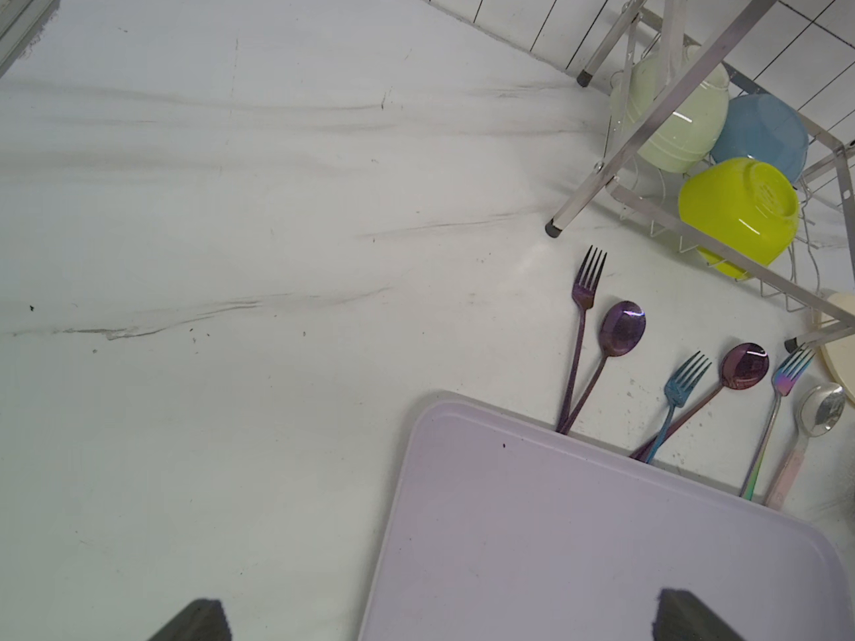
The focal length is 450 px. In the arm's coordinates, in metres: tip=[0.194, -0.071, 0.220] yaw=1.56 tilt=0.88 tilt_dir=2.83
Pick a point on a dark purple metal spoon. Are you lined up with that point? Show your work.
Dark purple metal spoon: pixel (624, 319)
Spot straight below the gripper: (297, 561)
Error right in the image ≈ 0.269 m
Error up in the image ≈ 0.183 m
Image right, in the arm's axes = (cos(yaw), sin(yaw)) = (cos(1.56), sin(1.56)) = (0.011, 1.000)
Image up, in the arm's axes = (-sin(yaw), cos(yaw)) = (-1.000, 0.011)
Move = error right × image right + error up × image up = 0.269 × (0.011, 1.000) + 0.183 × (-1.000, 0.011) = (-0.180, 0.271) m
Target = tip + move = (0.194, -0.071) + (-0.180, 0.271) = (0.014, 0.200) m
Distance to move = √((-0.180)² + 0.271²) = 0.325 m
Lined up (within 0.02 m)? 0.325 ≥ 0.02, so no
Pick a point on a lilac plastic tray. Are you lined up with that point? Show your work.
Lilac plastic tray: pixel (540, 537)
Spot straight below the gripper: (297, 561)
Error right in the image ≈ 0.176 m
Error up in the image ≈ 0.012 m
Image right, in the arm's axes = (cos(yaw), sin(yaw)) = (cos(1.56), sin(1.56)) = (0.011, 1.000)
Image up, in the arm's axes = (-sin(yaw), cos(yaw)) = (-1.000, 0.011)
Move = error right × image right + error up × image up = 0.176 × (0.011, 1.000) + 0.012 × (-1.000, 0.011) = (-0.010, 0.176) m
Target = tip + move = (0.194, -0.071) + (-0.010, 0.176) = (0.184, 0.105) m
Distance to move = √((-0.010)² + 0.176²) = 0.176 m
Lined up (within 0.02 m)? 0.176 ≥ 0.02, so no
